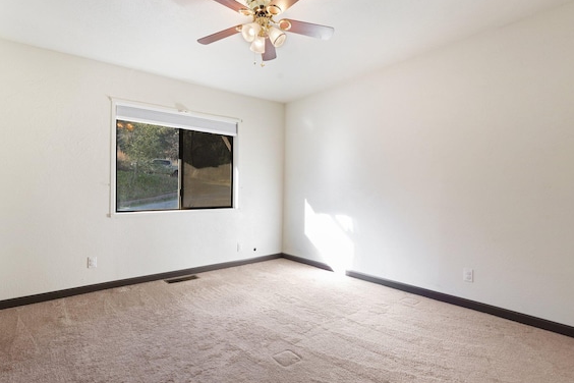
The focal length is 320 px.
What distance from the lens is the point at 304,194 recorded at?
5060mm

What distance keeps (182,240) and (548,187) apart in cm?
400

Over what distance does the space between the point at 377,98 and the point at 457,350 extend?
2.87m

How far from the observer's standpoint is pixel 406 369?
214 centimetres

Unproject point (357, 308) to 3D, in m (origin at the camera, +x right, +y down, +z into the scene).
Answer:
(0.72, 1.19, 3.23)

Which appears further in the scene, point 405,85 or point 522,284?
point 405,85

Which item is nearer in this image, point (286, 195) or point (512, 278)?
point (512, 278)

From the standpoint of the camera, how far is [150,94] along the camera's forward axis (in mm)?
3978

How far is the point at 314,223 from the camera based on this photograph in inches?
192

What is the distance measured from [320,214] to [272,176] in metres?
1.07

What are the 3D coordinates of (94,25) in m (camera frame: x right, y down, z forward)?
(-1.74, -1.49, 2.81)

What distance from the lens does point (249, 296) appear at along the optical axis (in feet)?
11.5

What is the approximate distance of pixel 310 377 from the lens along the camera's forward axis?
202 cm

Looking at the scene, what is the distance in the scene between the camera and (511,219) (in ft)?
9.73

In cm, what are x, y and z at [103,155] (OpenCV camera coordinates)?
(-215, -42, 362)

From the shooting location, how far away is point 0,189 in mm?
2991

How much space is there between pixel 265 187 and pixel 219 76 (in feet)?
6.12

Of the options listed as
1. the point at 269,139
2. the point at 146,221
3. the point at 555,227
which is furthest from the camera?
the point at 269,139

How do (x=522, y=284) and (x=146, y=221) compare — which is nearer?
(x=522, y=284)

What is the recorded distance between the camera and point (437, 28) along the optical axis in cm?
298

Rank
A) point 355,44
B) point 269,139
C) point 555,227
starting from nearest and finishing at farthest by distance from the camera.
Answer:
point 555,227, point 355,44, point 269,139

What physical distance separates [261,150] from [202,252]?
1.85 metres

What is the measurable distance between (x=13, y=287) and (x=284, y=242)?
3585 millimetres
